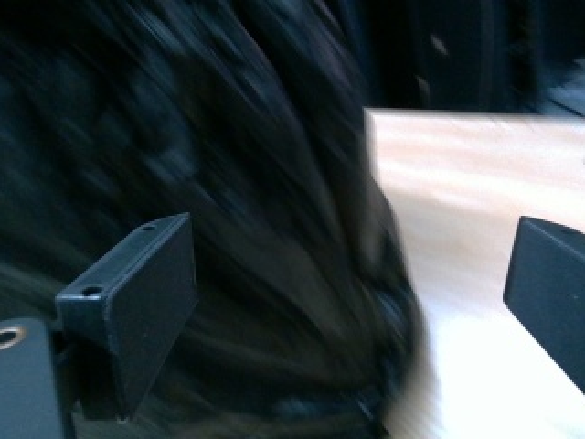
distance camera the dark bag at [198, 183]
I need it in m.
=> 0.163 m, roughly.
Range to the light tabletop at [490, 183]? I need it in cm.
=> 42.0 cm or so.
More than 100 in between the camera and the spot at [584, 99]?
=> no
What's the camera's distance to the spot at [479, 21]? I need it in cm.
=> Depth: 140.0 cm.
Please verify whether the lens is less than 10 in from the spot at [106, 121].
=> yes
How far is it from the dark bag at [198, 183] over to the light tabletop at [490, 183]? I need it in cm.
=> They're about 36.1 cm apart.
